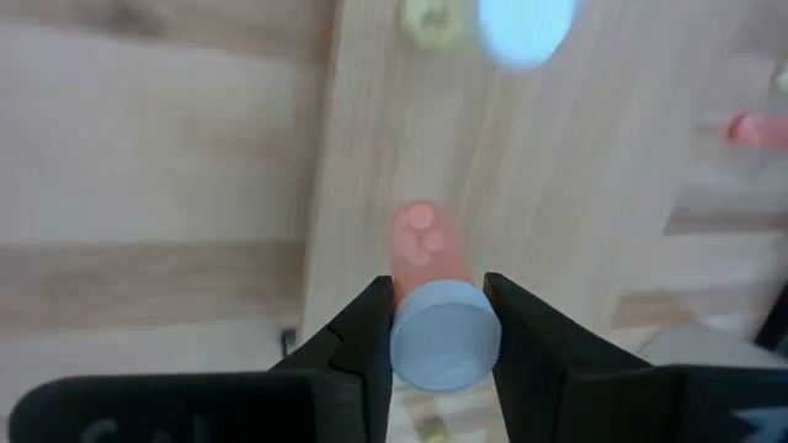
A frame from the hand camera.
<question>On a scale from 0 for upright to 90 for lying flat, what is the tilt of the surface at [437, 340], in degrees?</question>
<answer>73</answer>
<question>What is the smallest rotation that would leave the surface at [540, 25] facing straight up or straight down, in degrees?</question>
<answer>2</answer>
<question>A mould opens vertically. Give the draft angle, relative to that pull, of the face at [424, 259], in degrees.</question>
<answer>5</answer>
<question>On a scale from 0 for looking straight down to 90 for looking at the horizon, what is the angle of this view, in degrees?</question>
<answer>30</answer>
